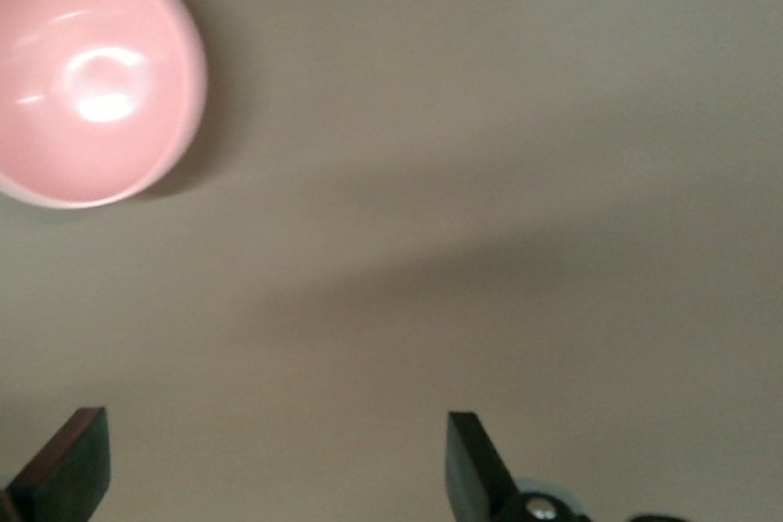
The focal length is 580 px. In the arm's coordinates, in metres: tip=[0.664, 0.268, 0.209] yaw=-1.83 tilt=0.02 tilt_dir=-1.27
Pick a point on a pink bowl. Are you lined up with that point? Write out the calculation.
Pink bowl: at (67, 73)
Spot straight below the gripper: (296, 274)
Gap right in the picture ≈ -0.134 m
Gap up in the picture ≈ 0.127 m
Picture right, in the arm's axes = (cos(yaw), sin(yaw)) = (cos(-1.83), sin(-1.83)) = (-0.256, -0.967)
Picture up, in the arm's axes = (-sin(yaw), cos(yaw)) = (0.967, -0.256)
Move = gap right × picture right + gap up × picture up = -0.134 × (-0.256, -0.967) + 0.127 × (0.967, -0.256) = (0.157, 0.097) m
Goal = tip + move = (0.664, 0.268) + (0.157, 0.097) = (0.821, 0.365) m
Length of the move = √(0.157² + 0.097²) = 0.185 m
Lined up (within 0.02 m)? 0.185 ≥ 0.02, so no
